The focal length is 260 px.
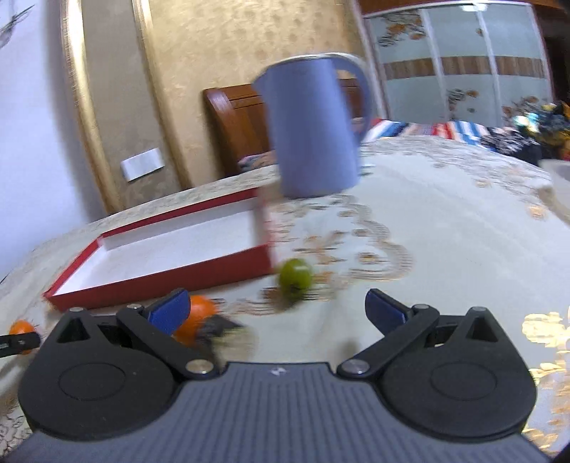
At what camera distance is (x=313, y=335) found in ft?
0.60

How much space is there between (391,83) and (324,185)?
3583 millimetres

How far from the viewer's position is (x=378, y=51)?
2.93m

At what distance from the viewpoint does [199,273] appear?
25.8 centimetres

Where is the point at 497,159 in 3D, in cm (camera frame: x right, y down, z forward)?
(46.6, -13.9, 40.5)

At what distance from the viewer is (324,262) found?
10.37 inches

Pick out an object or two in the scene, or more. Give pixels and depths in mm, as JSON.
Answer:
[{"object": "green fruit", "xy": [295, 274], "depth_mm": 216}]

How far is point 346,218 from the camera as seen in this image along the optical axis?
13.33 inches

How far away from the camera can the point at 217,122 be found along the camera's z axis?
125.0 cm

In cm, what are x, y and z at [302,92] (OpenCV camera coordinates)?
(3.9, -21.1, 38.6)

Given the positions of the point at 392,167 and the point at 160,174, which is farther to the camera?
the point at 160,174

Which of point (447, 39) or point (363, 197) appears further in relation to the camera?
point (447, 39)

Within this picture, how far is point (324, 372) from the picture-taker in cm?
5.5

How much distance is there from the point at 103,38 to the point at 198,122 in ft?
2.25

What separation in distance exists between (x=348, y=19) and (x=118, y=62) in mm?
2621

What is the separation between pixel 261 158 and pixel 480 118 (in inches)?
121.92

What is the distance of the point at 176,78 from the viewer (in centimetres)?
111.9

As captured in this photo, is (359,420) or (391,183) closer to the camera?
(359,420)
